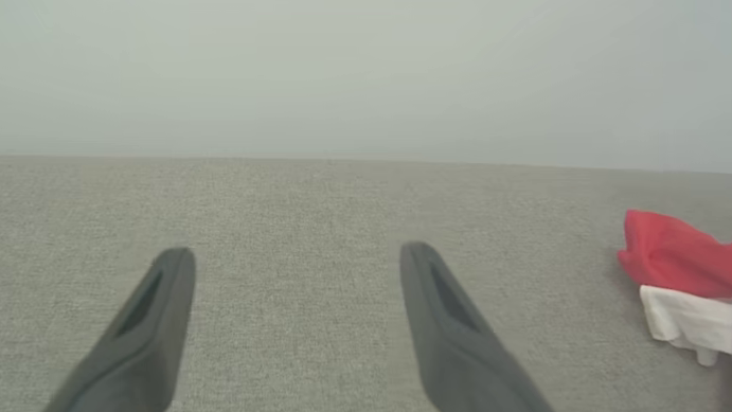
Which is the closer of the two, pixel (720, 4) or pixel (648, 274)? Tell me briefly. Pretty sure it's pixel (648, 274).
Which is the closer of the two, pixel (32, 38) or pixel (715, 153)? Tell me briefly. Pretty sure it's pixel (32, 38).
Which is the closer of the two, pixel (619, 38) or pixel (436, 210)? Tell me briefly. Pretty sure it's pixel (436, 210).
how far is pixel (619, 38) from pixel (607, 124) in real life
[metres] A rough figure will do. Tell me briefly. Estimated: 0.11 m.
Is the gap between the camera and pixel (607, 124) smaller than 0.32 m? no
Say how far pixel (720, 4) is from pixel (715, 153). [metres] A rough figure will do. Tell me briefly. That's roughly 0.21 m.
